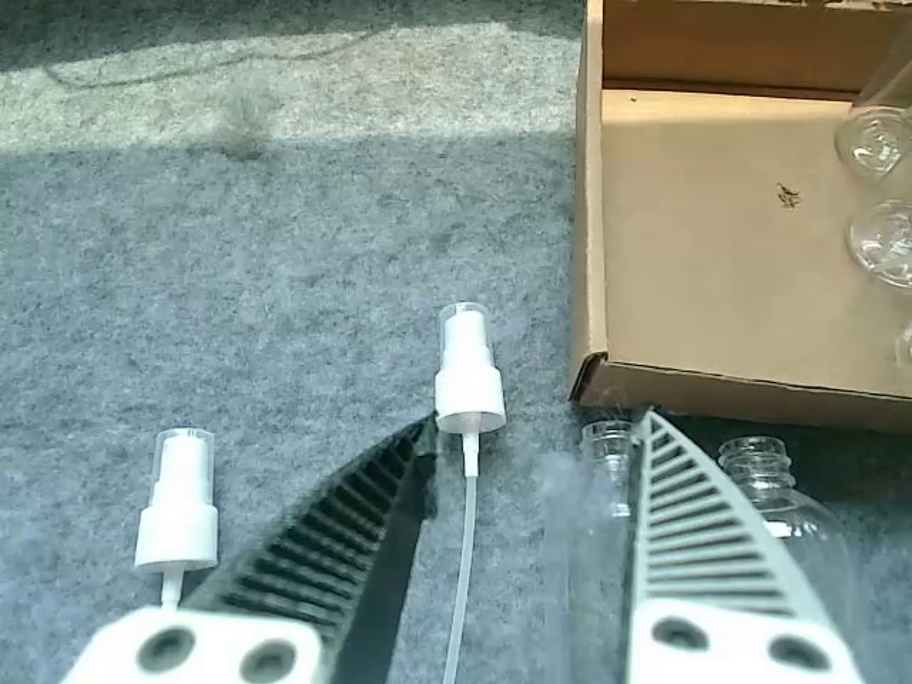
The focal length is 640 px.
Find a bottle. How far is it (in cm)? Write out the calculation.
Location: (755, 462)
Edges: (741, 440), (854, 597)
Apparent size = √((854 − 741)² + (597 − 440)²) = 193 px
True size ≈ 5.8 cm
Depth = focal length × true size ÷ apparent size = 640 × 5.8 ÷ 193 = 19.2 cm
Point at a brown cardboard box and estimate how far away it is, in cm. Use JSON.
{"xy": [723, 299], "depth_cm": 23.0}
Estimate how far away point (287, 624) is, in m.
0.078
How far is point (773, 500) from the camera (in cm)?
18.2
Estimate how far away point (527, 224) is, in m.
0.248
